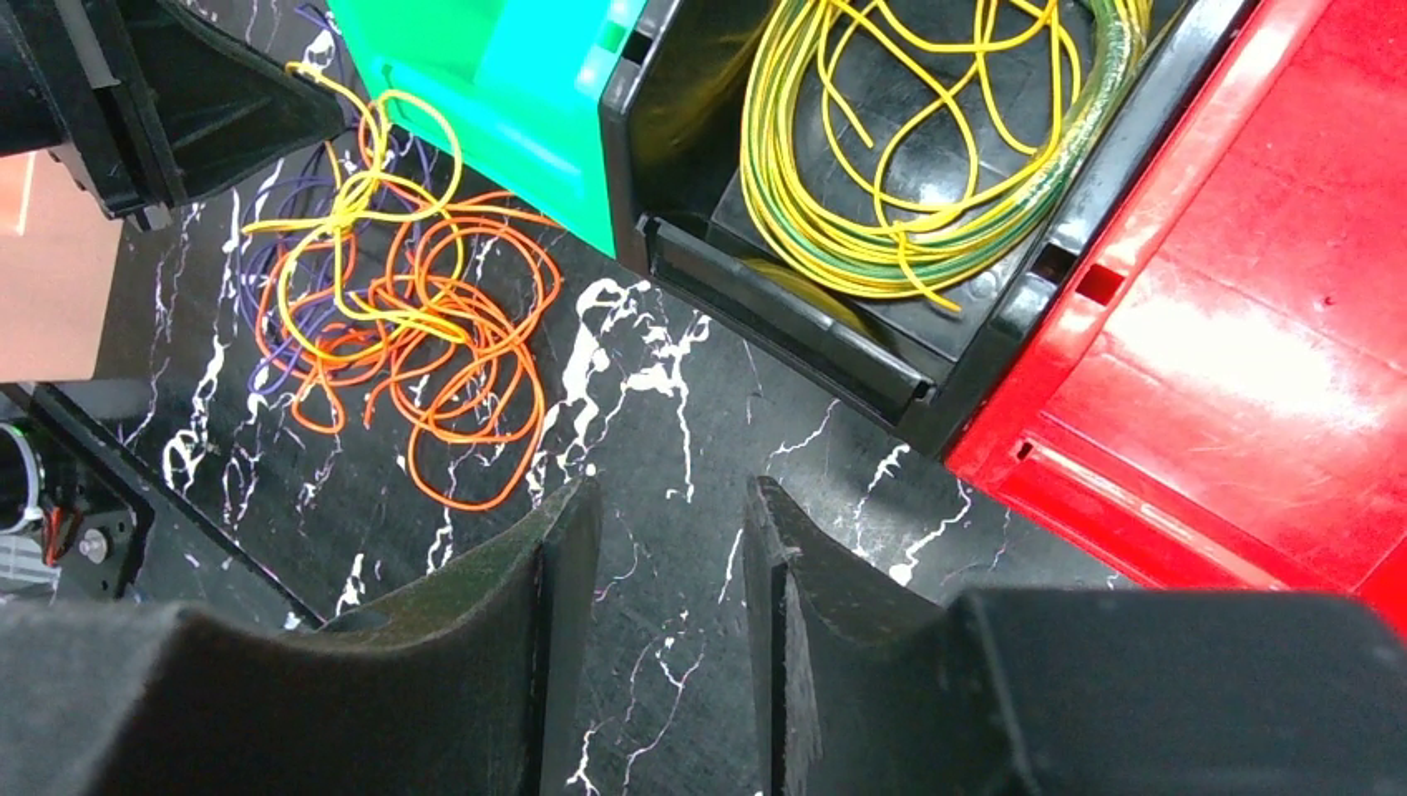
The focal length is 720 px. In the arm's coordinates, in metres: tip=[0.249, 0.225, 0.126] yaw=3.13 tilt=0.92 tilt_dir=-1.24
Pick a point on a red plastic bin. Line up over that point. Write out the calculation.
Red plastic bin: pixel (1188, 430)
Spot straight below the gripper: (807, 448)
Gap right in the picture ≈ 0.113 m
Gap up in the picture ≈ 0.008 m
Picture right, in the arm's axes = (cos(yaw), sin(yaw)) = (cos(3.13), sin(3.13)) = (-1.000, 0.012)
Picture up, in the arm's axes = (-sin(yaw), cos(yaw)) = (-0.012, -1.000)
Move = gap right × picture right + gap up × picture up = 0.113 × (-1.000, 0.012) + 0.008 × (-0.012, -1.000) = (-0.113, -0.007) m
New position = tip + move = (0.249, 0.225) + (-0.113, -0.007) = (0.136, 0.218) m
Length of the move = √((-0.113)² + (-0.007)²) = 0.113 m
Lined up to begin with (within 0.02 m)? 0.113 ≥ 0.02, so no
